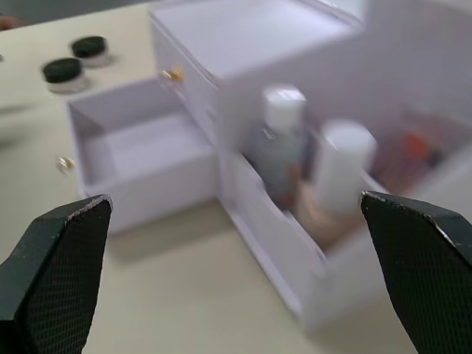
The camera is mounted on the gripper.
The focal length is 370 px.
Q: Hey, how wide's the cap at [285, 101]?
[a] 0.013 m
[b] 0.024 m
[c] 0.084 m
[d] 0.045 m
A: [b] 0.024 m
